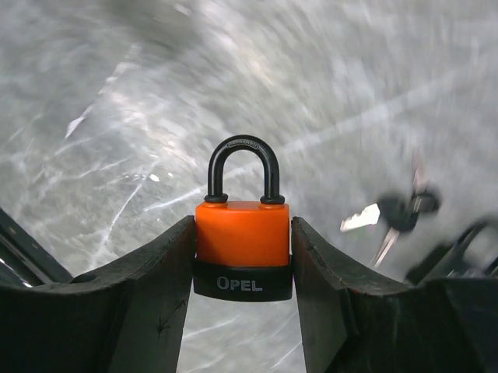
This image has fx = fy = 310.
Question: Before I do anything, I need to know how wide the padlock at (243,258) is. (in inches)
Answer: approximately 1.6 in

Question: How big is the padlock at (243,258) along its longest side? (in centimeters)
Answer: approximately 7.1 cm

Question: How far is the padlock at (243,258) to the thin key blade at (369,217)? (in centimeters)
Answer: approximately 16.4 cm

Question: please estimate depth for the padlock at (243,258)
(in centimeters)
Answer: approximately 12.9 cm

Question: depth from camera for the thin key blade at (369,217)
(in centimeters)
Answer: approximately 25.8 cm

